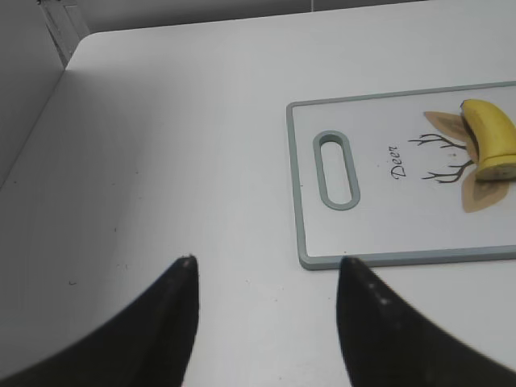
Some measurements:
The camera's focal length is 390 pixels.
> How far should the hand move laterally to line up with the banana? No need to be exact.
right by 23 cm
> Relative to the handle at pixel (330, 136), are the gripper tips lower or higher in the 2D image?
lower
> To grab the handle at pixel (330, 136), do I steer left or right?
right
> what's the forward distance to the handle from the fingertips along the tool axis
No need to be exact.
34 cm
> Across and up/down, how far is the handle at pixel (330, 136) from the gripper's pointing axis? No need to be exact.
right by 8 cm, down by 4 cm
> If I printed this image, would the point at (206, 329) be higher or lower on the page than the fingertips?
lower
